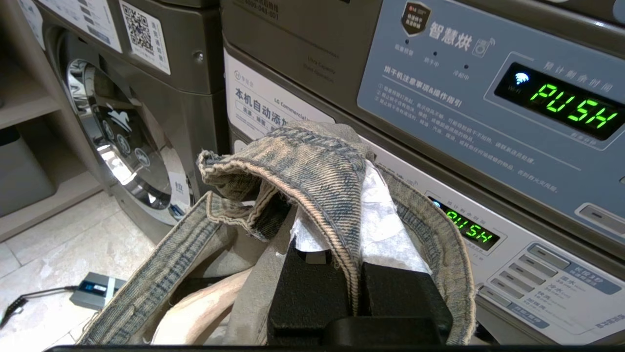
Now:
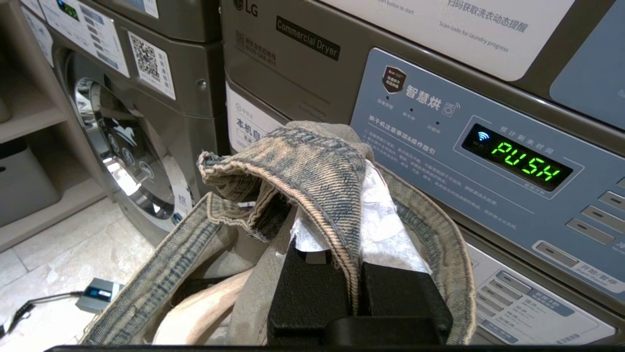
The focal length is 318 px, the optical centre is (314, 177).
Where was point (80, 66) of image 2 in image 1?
[73, 48]
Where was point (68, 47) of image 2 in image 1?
[59, 24]
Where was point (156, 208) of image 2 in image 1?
[152, 198]
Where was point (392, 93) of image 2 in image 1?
[413, 35]
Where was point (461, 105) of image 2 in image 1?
[497, 40]
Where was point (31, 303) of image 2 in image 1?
[24, 298]
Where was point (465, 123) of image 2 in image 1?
[500, 63]
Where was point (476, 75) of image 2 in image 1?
[517, 0]
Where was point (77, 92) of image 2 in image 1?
[70, 75]
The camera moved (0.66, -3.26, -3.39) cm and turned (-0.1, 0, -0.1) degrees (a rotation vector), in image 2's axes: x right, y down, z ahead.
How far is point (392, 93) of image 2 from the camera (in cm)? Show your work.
Match in image 1: (413, 35)
Lens distortion: small
Corrected for the turn = (413, 35) rotated by (0.1, 0, 0.1) degrees = (413, 35)
Disparity in y = 35 − 93 = -58 px
Pixels from centre = 35 − 177 = -142 px
Depth = (focal length × move down − pixels from centre × move ahead) / disparity = (318 × (-3.26) − (-142) × (-3.39)) / (-58) = (-1036.68 − 481.38) / (-58) = -1518.06 / (-58) = 26.2 cm
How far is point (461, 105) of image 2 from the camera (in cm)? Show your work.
Match in image 1: (497, 40)
Lens distortion: small
Corrected for the turn = (497, 40) rotated by (0.1, 0, 0.1) degrees = (497, 40)
Disparity in y = 40 − 105 = -65 px
Pixels from centre = 40 − 177 = -137 px
Depth = (focal length × move down − pixels from centre × move ahead) / disparity = (318 × (-3.26) − (-137) × (-3.39)) / (-65) = (-1036.68 − 464.43) / (-65) = -1501.11 / (-65) = 23.1 cm
